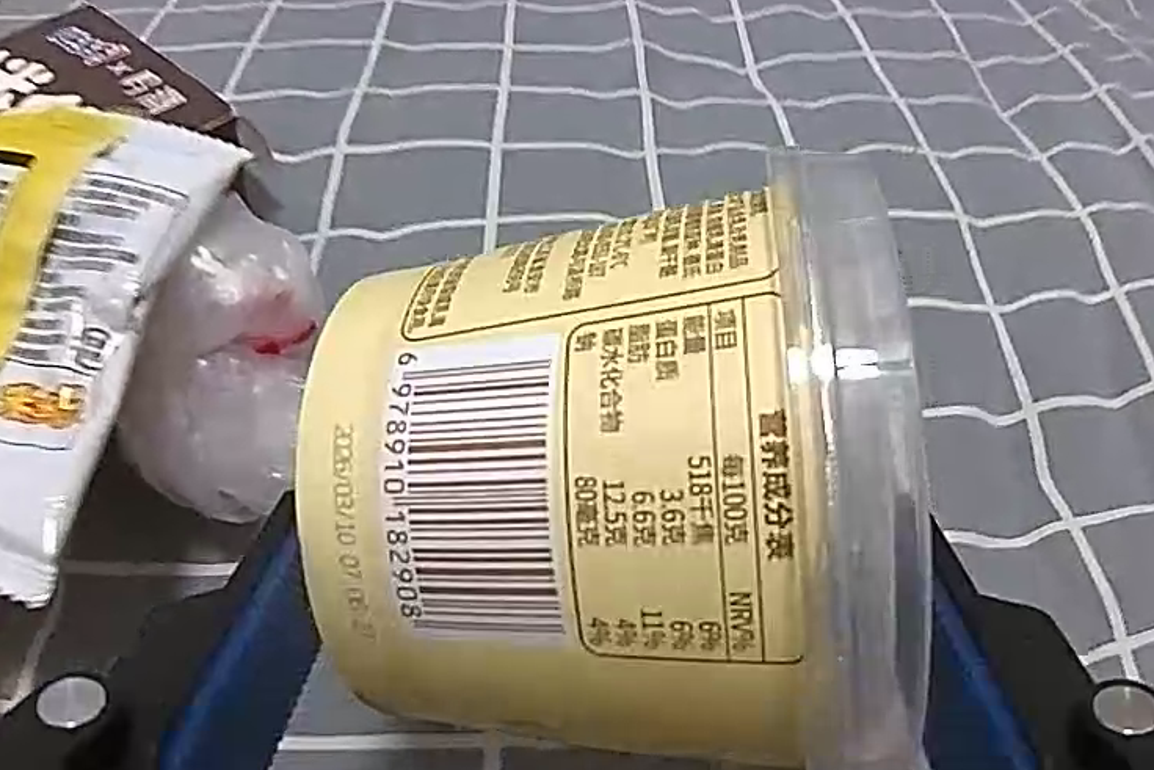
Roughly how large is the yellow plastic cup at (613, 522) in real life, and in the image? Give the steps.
True size ≈ 6.1 cm
Opposite edges: (588, 225), (633, 752)
Size in the image = √((633 − 588)² + (752 − 225)²) = 529 px
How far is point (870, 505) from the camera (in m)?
0.08
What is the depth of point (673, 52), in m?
0.37
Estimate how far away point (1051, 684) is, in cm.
7.6
